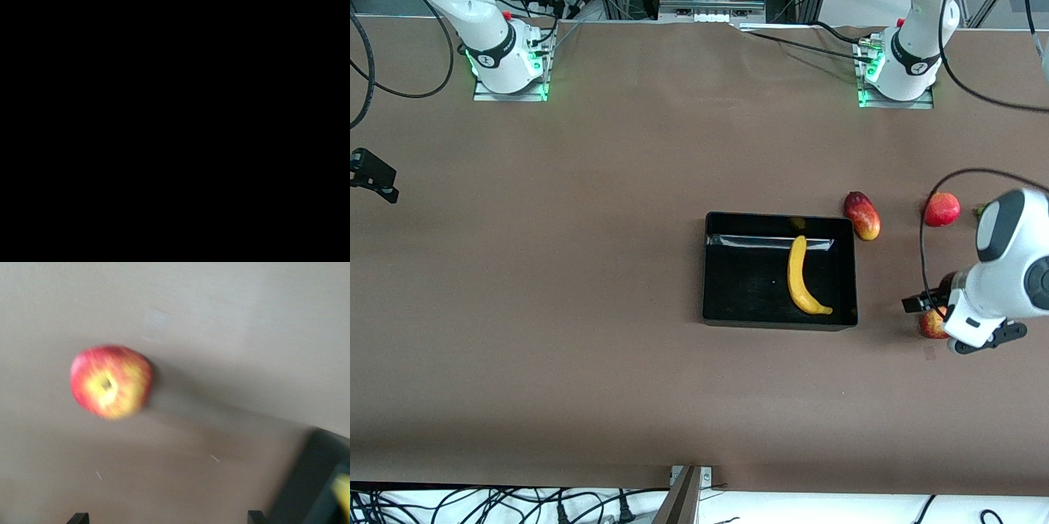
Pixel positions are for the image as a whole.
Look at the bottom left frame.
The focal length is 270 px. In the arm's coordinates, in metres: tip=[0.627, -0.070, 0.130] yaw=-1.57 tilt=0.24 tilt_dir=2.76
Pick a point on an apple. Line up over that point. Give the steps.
Apple: at (111, 382)
Where the gripper would land: (189, 432)
Offset right in the picture ≈ -0.063 m
Offset up in the picture ≈ 0.068 m
Picture right, in the arm's axes = (cos(yaw), sin(yaw)) = (cos(-1.57), sin(-1.57)) = (0.001, -1.000)
Picture up, in the arm's axes = (-sin(yaw), cos(yaw)) = (1.000, 0.001)
Move = offset right × picture right + offset up × picture up = -0.063 × (0.001, -1.000) + 0.068 × (1.000, 0.001) = (0.068, 0.063) m
Target = tip + move = (0.627, -0.070) + (0.068, 0.063) = (0.695, -0.007) m
Distance to move = √(0.068² + 0.063²) = 0.093 m
Lined up before the move (within 0.02 m)? 0.093 ≥ 0.02, so no
